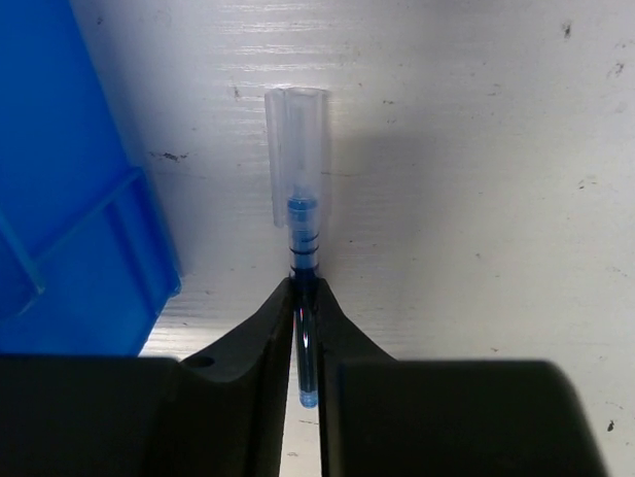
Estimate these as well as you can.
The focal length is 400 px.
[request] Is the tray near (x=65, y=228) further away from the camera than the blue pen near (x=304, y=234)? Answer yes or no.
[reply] No.
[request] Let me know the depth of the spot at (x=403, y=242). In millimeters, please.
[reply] 132mm.
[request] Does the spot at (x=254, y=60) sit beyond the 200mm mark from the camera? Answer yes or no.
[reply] No.
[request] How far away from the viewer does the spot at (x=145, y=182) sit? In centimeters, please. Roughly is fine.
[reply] 13cm.
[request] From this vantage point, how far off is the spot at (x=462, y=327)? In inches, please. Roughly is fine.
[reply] 6in.
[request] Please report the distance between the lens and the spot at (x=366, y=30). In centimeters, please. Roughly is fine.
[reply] 10cm.
